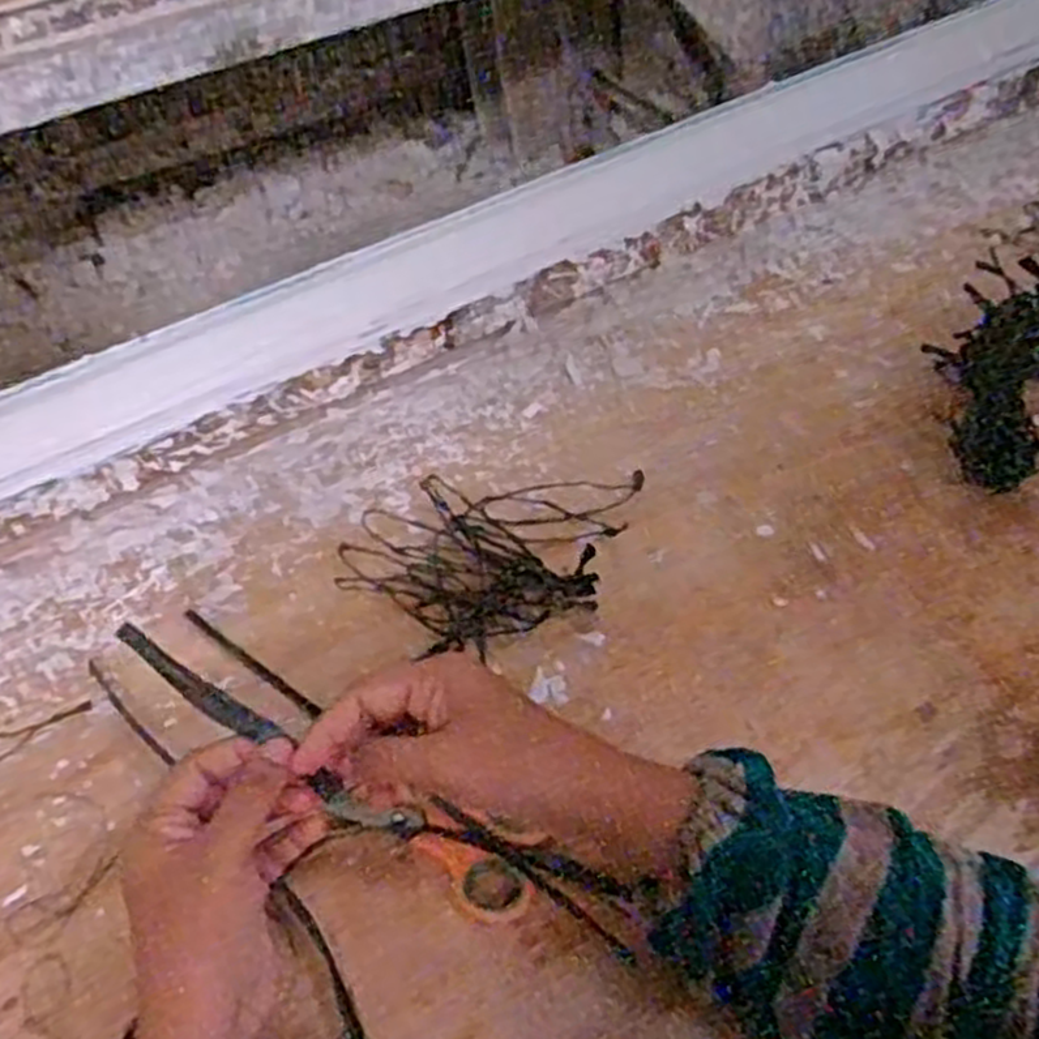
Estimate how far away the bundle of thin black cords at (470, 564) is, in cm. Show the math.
Opposite edges: (341, 543), (615, 537)
Physical size ≈ 16.2 cm
Apparent size = √((615 - 341)² + (543 - 537)²) = 274 px
Focal length ≈ 980 px
Depth = focal length × physical size / apparent size = 980 × 16.2 / 274 = 57.9 cm
